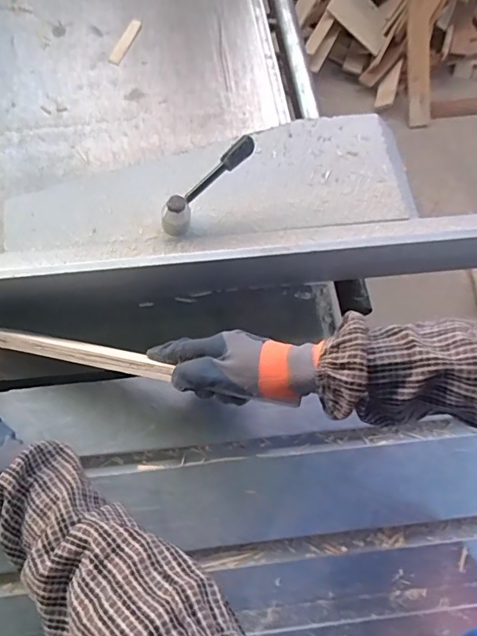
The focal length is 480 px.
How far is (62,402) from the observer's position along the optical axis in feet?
1.681

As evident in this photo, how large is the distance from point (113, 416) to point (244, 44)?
576 millimetres

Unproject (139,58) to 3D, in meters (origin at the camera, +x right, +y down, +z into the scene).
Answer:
(-0.150, -0.371, 0.732)

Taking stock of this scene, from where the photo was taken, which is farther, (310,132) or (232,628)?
(310,132)

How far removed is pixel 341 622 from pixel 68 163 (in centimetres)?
62.6

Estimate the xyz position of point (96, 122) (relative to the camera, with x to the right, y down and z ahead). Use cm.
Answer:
(-20.0, -26.4, 67.6)

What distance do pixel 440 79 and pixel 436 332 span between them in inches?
67.10

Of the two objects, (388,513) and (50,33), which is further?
(50,33)

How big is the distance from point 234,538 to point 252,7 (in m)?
0.759

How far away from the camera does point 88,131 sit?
26.29 inches

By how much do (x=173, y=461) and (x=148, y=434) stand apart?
0.136 feet

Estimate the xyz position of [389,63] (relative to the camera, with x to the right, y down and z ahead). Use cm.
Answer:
(47.5, -81.6, 177.1)

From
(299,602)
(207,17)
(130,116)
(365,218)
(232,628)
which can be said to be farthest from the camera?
(207,17)

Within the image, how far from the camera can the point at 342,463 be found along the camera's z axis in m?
0.547

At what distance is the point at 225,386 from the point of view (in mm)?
457

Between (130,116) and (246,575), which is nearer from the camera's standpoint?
(246,575)

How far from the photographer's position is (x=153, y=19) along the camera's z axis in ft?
2.493

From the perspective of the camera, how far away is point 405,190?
63.9 centimetres

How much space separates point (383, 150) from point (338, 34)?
131.8 cm

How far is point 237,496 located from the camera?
505 mm

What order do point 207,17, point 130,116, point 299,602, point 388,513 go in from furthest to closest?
point 207,17 > point 130,116 > point 388,513 > point 299,602

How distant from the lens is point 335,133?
0.652m

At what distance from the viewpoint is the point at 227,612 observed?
0.313 m
